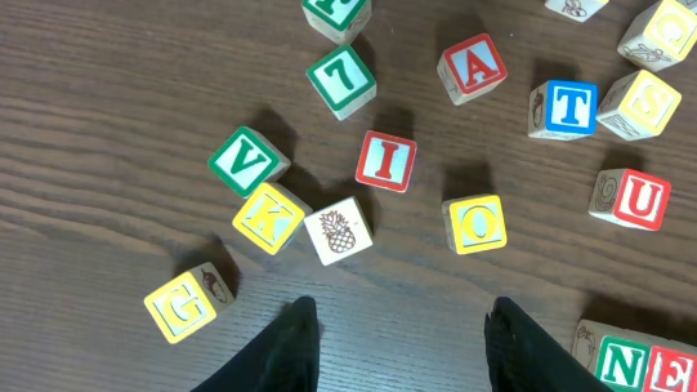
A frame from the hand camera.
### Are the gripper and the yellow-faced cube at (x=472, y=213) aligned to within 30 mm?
no

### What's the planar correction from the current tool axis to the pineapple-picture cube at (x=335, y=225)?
left by 3.5 cm, down by 5.6 cm

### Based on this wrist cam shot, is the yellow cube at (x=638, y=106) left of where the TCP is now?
no

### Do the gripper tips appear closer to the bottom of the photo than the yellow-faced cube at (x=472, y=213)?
yes

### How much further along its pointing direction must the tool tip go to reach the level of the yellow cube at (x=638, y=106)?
approx. 16.8 cm

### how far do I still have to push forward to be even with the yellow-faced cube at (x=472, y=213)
approx. 13.3 cm

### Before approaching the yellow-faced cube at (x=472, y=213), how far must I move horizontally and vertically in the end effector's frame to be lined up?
right by 4.2 cm, down by 5.3 cm

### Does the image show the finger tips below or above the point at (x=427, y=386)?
above

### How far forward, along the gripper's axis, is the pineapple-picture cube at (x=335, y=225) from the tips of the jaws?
approx. 12.6 cm

